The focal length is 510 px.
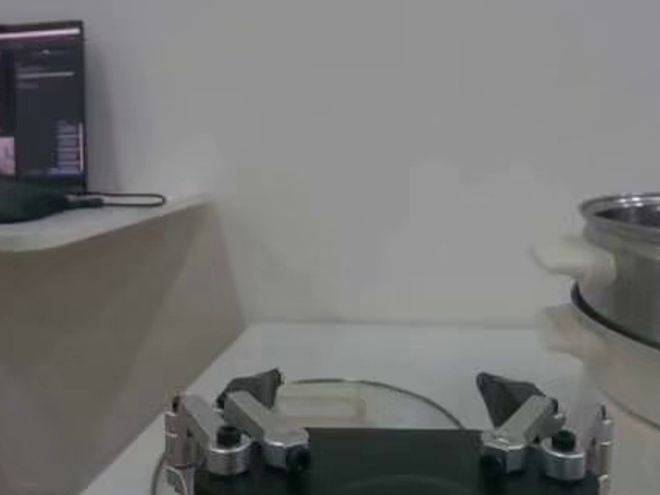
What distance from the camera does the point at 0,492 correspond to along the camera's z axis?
1.02m

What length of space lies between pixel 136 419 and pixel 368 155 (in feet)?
2.03

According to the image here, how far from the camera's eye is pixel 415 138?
0.73 metres

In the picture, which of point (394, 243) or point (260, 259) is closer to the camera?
point (394, 243)

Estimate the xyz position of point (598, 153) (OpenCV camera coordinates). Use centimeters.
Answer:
(36.8, -12.8, 67.2)

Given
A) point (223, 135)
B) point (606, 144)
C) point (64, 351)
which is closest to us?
point (606, 144)

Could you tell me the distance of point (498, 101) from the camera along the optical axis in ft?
2.27

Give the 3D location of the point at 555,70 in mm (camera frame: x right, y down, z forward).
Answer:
(305, -239, 669)

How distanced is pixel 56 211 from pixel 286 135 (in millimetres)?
325

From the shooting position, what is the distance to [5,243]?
48.3 cm

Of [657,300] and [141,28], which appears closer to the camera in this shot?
[657,300]

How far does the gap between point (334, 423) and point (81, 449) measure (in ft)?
2.18

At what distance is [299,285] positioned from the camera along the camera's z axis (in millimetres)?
803

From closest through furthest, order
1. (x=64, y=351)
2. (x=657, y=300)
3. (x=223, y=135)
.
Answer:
(x=657, y=300)
(x=223, y=135)
(x=64, y=351)

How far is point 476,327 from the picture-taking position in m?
0.73

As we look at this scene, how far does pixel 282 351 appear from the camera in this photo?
2.286 ft

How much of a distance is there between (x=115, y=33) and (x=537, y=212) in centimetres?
69.2

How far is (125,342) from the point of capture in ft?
2.93

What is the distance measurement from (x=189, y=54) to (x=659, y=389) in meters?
0.74

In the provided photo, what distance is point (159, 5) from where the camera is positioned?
784mm

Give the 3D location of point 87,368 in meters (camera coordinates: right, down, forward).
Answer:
(-0.428, 0.215, 0.921)

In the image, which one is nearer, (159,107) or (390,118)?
(390,118)

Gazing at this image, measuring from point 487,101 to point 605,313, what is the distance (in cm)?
43.3
